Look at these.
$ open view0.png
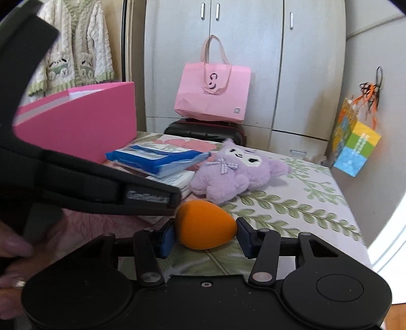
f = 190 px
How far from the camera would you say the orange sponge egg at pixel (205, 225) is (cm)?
12.2

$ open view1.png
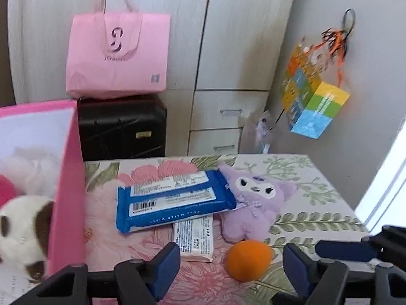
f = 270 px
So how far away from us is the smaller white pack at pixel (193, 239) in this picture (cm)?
26.1

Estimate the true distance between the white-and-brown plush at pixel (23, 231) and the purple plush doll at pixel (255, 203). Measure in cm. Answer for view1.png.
23.7

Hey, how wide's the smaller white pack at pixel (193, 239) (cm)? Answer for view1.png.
4.1

